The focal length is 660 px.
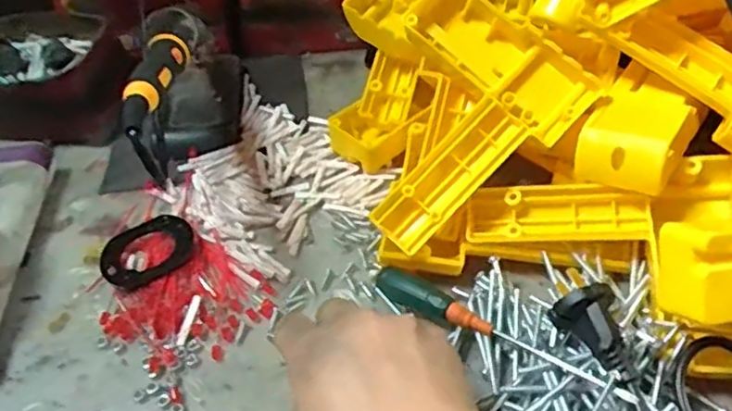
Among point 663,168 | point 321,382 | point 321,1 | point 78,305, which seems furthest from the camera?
point 321,1

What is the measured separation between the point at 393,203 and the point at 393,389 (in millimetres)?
142

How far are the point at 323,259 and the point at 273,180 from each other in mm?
75

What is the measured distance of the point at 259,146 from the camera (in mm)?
470

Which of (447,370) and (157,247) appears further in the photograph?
(157,247)

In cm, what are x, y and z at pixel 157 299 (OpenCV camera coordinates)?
(-12.0, 5.4, 38.4)

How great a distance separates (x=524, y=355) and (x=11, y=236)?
1.019 feet

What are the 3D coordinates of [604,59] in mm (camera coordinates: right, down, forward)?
(147, -90, 408)

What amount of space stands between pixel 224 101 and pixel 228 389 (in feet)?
0.789

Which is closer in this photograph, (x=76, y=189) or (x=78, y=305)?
(x=78, y=305)

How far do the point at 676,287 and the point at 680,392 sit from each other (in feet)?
0.190

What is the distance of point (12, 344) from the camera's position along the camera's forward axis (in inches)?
14.94

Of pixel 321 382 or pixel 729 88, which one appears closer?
pixel 321 382

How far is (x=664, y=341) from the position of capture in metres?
0.323

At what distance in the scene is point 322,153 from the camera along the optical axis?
0.465 m

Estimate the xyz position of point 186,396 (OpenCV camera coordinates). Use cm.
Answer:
(-9.5, 10.1, 35.1)

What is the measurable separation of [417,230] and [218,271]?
125mm

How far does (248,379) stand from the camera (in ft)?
1.176

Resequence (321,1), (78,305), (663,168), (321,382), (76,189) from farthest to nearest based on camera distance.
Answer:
(321,1), (76,189), (78,305), (663,168), (321,382)

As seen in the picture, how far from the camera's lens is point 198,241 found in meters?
0.414

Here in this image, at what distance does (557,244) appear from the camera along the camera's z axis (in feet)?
1.227

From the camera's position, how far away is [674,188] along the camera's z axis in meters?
0.365

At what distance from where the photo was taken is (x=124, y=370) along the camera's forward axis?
36.5cm
